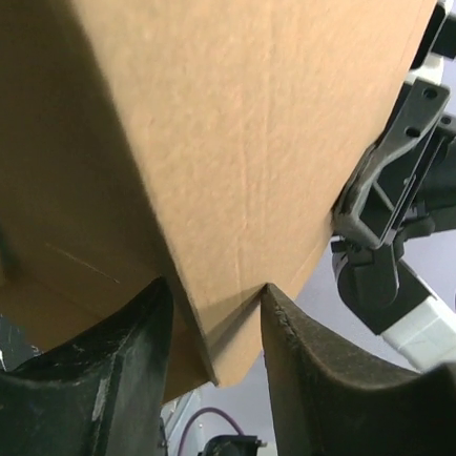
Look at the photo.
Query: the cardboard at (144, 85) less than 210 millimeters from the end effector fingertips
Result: yes
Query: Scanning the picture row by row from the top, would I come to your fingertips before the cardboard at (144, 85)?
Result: no
